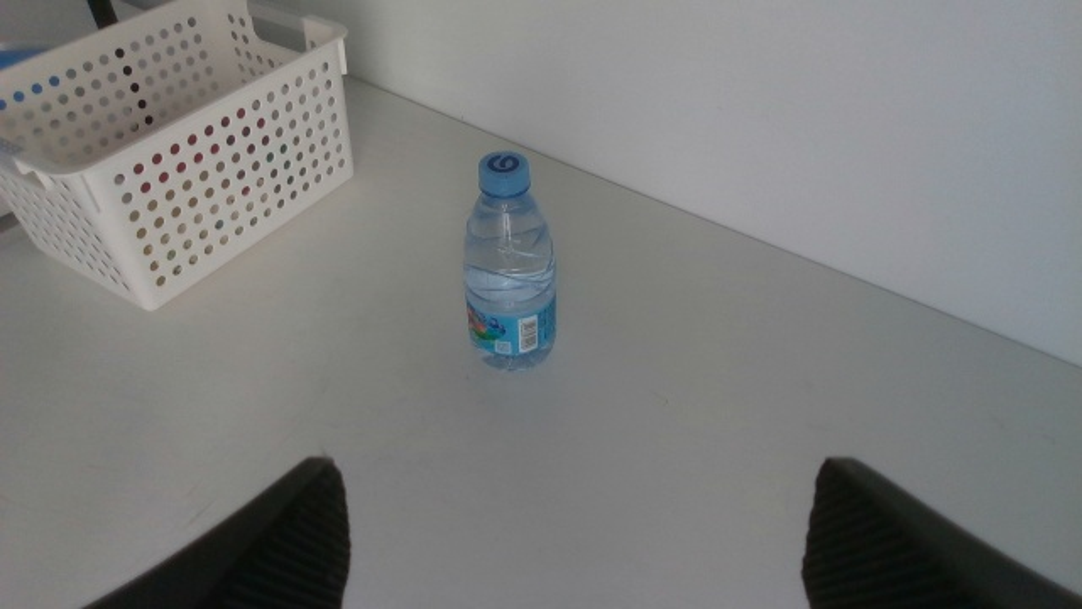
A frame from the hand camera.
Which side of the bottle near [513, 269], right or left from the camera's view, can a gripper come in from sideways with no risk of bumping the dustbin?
Right
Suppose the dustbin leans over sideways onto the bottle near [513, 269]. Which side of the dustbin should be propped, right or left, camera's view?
Right
